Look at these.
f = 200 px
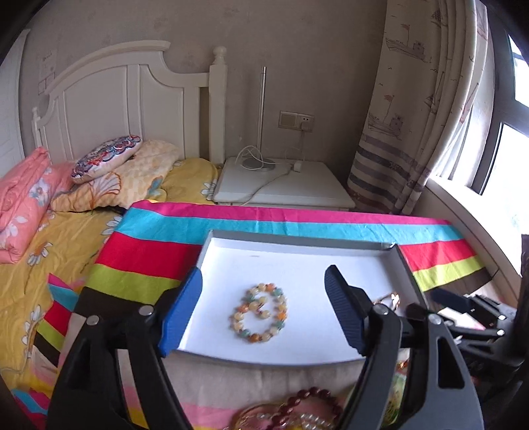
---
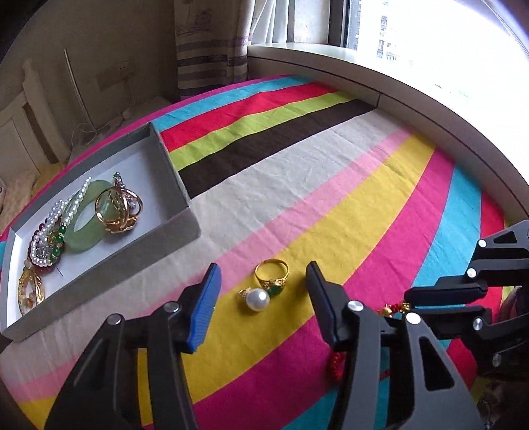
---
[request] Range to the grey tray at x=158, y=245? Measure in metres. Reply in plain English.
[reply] Depth: 0.121 m.
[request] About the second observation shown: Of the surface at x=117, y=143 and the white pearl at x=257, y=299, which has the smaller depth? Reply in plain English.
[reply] Closer: the white pearl at x=257, y=299
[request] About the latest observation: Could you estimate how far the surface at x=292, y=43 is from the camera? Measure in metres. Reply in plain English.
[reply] Its depth is about 0.499 m.
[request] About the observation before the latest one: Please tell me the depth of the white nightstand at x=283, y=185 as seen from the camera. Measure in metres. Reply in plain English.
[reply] Maybe 0.777 m.
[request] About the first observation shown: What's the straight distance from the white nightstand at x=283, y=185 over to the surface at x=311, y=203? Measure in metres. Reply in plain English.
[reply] I'd say 0.137 m.
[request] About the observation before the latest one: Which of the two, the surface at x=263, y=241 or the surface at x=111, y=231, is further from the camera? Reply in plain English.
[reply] The surface at x=111, y=231, I'd say.
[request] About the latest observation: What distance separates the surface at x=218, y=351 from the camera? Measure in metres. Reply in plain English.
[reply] Depth: 0.097 m.
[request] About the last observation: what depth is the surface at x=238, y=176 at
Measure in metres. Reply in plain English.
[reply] I'd estimate 0.182 m.
